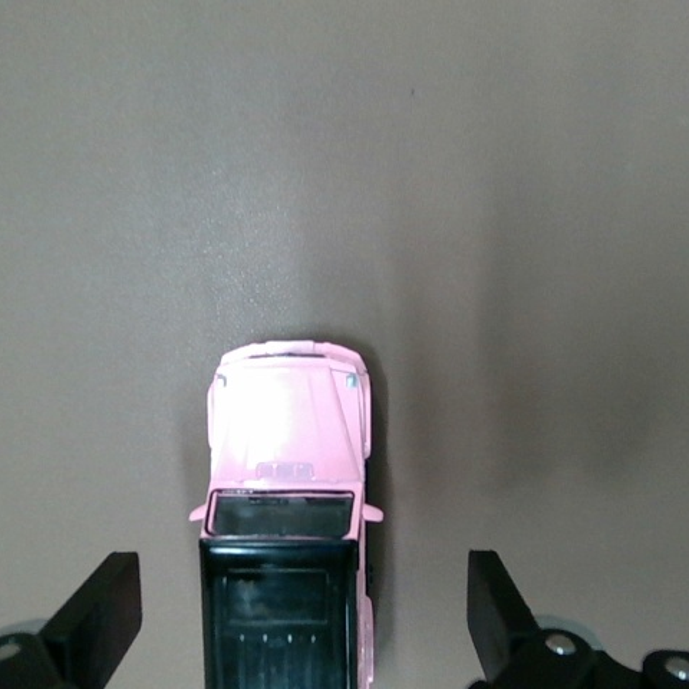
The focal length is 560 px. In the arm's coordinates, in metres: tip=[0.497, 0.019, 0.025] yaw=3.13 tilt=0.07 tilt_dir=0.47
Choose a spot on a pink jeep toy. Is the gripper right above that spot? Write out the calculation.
Pink jeep toy: pixel (289, 475)
Spot straight below the gripper: (305, 561)
Offset right in the image ≈ -0.005 m
Offset up in the image ≈ 0.025 m
Image right, in the arm's axes = (cos(yaw), sin(yaw)) = (cos(3.13), sin(3.13)) = (-1.000, 0.012)
Image up, in the arm's axes = (-sin(yaw), cos(yaw)) = (-0.012, -1.000)
Move = offset right · image right + offset up · image up = -0.005 · (-1.000, 0.012) + 0.025 · (-0.012, -1.000) = (0.005, -0.025) m
Target = tip + move = (0.497, 0.019) + (0.005, -0.025) = (0.502, -0.006) m
Distance to move = √(0.005² + (-0.025)²) = 0.025 m
Lined up (within 0.02 m)? 0.025 ≥ 0.02, so no
